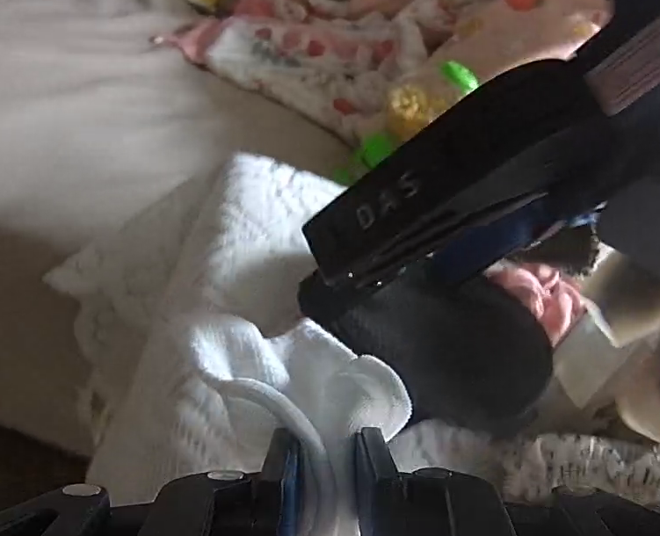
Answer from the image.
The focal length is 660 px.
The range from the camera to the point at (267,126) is 60 cm.
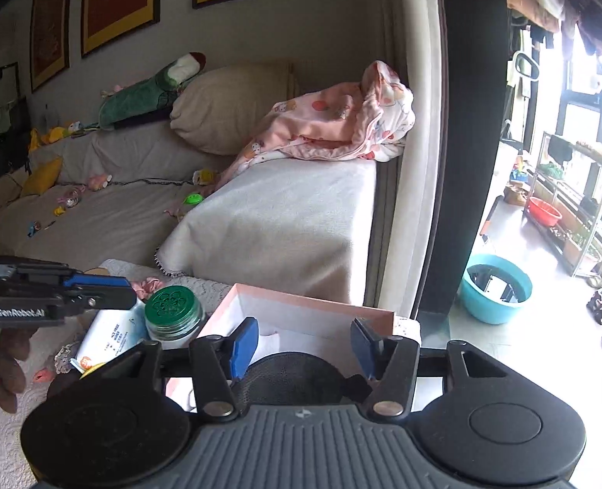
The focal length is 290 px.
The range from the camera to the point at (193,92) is 86 cm.
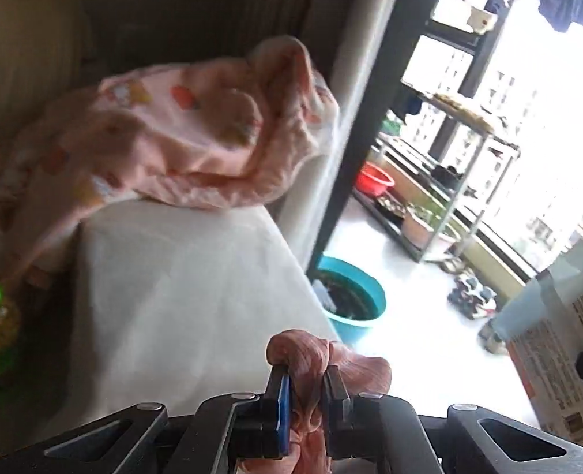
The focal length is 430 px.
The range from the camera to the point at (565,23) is 138 cm.
